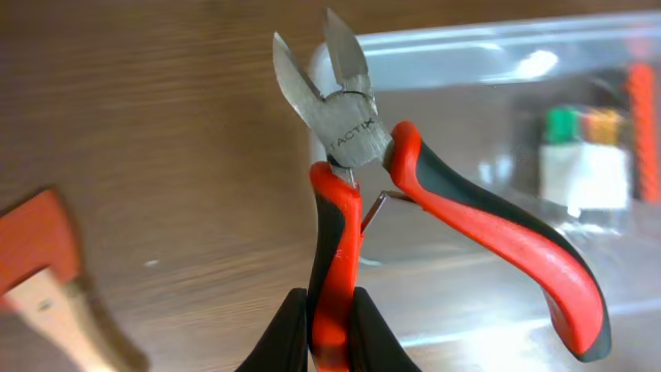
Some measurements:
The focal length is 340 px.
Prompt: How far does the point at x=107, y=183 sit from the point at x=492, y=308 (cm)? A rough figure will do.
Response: 36

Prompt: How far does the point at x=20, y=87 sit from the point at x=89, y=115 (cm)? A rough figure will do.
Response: 5

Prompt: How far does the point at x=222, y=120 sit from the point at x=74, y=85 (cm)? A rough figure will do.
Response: 12

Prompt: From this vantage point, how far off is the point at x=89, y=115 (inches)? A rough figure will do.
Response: 11

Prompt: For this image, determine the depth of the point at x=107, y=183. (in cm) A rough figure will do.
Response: 27

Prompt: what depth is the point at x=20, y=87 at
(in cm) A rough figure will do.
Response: 26

